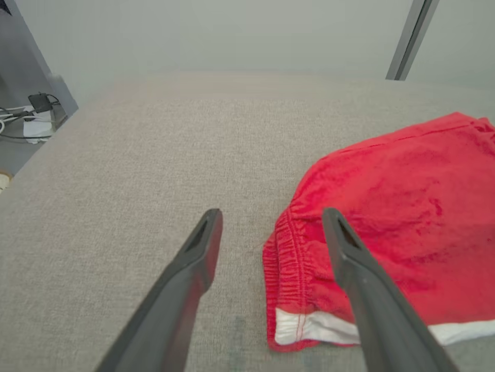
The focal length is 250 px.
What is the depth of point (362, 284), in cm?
7.1
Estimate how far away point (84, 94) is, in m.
0.76
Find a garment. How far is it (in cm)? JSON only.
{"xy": [488, 256], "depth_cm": 19.5}
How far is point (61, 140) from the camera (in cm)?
31.7
